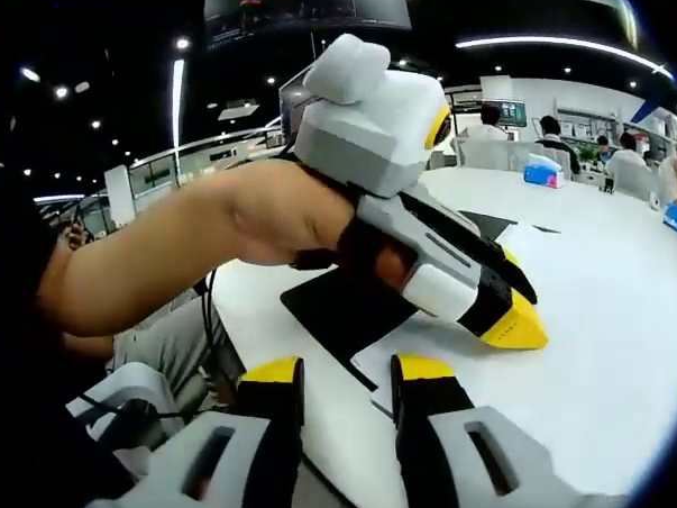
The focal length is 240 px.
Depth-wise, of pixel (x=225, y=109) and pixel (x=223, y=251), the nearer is pixel (x=223, y=251).
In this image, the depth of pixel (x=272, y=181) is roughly 4.1 in.
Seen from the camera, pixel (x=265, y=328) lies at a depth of 6.7 in.
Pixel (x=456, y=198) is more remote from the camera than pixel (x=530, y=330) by 13.8 in.
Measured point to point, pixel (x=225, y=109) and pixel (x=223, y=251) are 226.8 in apart.
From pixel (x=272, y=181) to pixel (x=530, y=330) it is 5.9 in.
